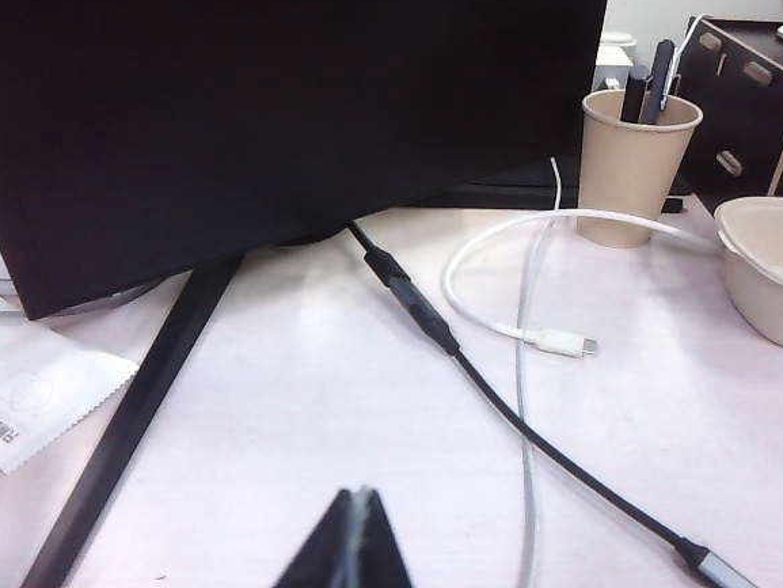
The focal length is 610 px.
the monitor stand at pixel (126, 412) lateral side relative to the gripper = left
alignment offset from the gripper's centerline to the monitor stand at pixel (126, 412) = 13.2 centimeters left and 12.4 centimeters down
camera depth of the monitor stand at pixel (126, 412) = 29.3 centimeters
